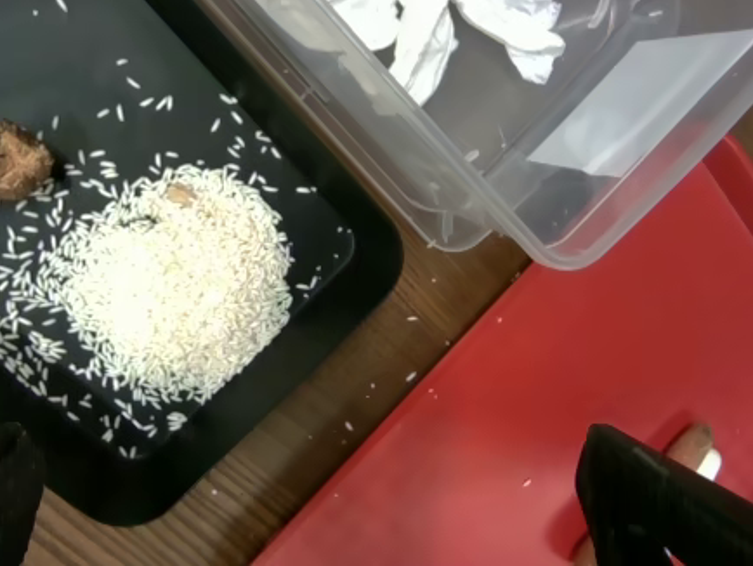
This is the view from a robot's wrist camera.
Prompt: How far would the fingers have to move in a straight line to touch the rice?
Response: 18.8 centimeters

